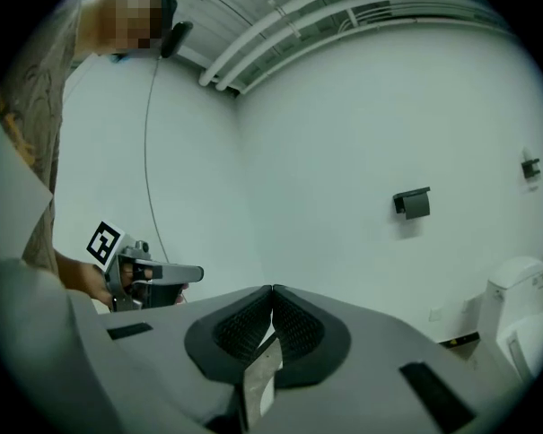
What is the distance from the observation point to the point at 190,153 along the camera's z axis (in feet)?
2.72

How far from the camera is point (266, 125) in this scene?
3.486 feet

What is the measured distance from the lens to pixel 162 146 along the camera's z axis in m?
0.67

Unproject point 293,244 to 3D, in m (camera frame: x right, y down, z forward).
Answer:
(0.158, 0.194, 0.940)

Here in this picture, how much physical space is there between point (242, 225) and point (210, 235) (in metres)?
0.30

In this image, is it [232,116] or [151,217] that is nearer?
[151,217]

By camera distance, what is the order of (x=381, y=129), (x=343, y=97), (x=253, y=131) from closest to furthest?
(x=381, y=129), (x=343, y=97), (x=253, y=131)

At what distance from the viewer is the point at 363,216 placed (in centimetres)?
67.5

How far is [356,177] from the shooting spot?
2.247 ft

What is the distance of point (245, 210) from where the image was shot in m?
1.15

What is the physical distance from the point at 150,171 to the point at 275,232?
925 mm

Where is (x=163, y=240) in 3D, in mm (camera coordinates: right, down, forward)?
(-582, 130, 621)

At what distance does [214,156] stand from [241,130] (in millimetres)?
514

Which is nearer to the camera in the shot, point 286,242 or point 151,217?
point 151,217

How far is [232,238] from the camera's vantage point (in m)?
0.98

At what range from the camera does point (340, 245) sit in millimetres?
752

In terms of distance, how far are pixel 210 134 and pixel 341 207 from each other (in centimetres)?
115.8
